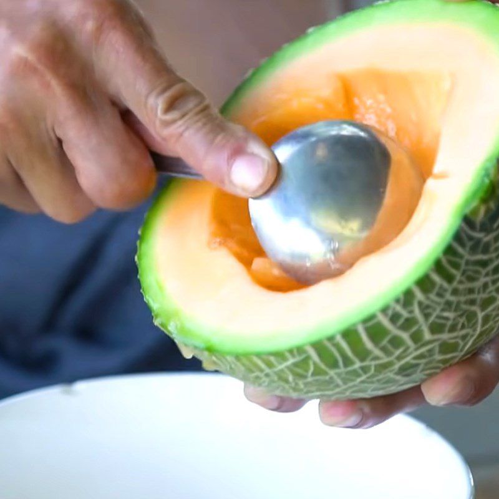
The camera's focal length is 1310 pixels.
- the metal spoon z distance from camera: 45.4 centimetres
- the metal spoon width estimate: 5.5 centimetres
